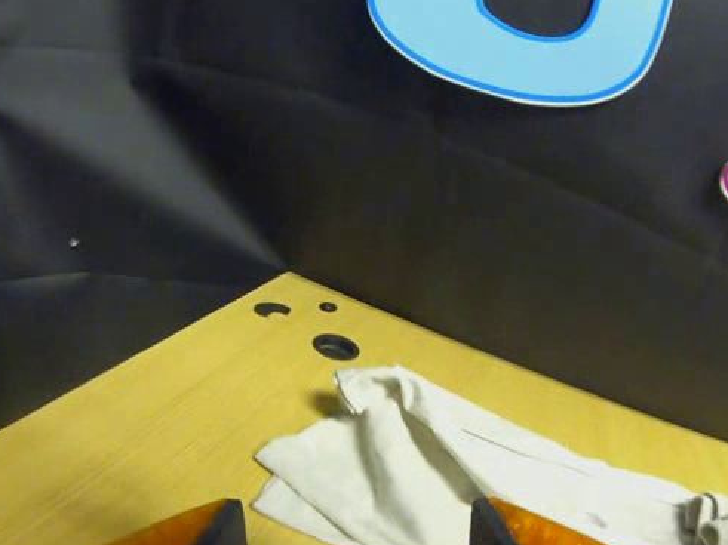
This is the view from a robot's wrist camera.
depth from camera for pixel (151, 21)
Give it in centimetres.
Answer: 50.3 cm
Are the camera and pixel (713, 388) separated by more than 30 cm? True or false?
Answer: True
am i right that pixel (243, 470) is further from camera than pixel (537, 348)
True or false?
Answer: False
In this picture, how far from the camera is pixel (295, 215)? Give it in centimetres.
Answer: 61.6 cm
